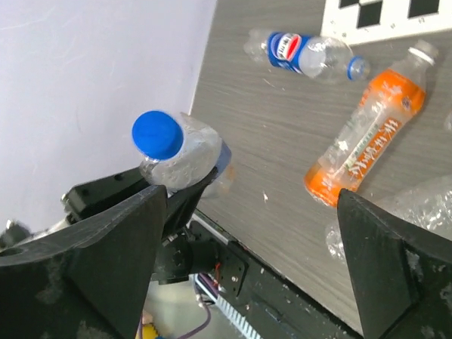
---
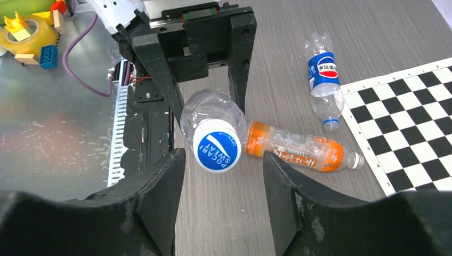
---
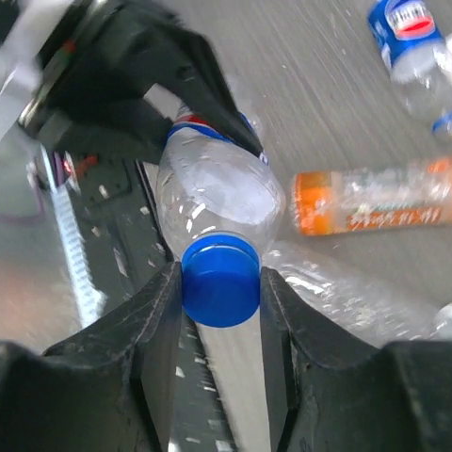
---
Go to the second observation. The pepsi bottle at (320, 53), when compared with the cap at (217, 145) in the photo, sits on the right.
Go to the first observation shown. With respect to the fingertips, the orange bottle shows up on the right side of the frame.
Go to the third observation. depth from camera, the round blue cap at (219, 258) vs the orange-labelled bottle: closer
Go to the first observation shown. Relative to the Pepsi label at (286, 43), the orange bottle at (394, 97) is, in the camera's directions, 104 mm to the right, 103 mm down and 130 mm back.
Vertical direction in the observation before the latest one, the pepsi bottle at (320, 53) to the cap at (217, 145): down.
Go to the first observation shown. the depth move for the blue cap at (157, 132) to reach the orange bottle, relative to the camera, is farther
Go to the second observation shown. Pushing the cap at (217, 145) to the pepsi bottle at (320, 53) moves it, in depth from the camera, farther
